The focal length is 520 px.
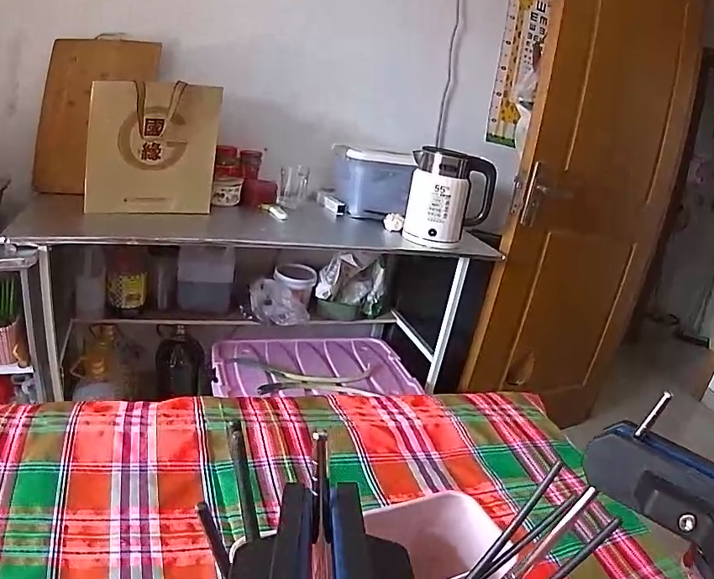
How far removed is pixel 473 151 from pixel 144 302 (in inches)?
46.54

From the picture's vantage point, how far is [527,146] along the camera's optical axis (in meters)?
1.286

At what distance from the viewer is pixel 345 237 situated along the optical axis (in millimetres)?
1231

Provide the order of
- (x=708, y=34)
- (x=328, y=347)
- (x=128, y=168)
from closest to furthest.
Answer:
(x=128, y=168)
(x=328, y=347)
(x=708, y=34)

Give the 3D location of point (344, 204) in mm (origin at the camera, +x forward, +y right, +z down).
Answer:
(1480, -33, -247)

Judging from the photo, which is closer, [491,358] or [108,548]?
[108,548]

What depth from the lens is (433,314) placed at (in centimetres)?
148.0

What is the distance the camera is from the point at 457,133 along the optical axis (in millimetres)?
1677

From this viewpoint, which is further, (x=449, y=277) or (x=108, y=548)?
(x=449, y=277)

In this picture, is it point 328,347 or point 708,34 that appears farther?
point 708,34

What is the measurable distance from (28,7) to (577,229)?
1.712 meters

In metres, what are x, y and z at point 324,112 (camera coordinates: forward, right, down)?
(1.491, -0.090, -0.537)

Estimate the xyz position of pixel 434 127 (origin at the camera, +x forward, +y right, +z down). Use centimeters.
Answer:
(163.7, 25.8, -54.0)

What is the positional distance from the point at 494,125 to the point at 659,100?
60.2 centimetres

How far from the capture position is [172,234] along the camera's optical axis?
1.059m

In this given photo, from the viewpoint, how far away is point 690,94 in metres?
1.511

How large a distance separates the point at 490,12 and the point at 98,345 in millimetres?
1642

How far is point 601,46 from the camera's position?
1.228 m

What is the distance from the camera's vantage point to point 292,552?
3.38 inches

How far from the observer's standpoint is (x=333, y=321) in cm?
155.8

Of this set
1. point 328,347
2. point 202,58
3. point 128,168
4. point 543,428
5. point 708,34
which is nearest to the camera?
point 543,428

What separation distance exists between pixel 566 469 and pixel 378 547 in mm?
546

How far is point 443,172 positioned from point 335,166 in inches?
17.60
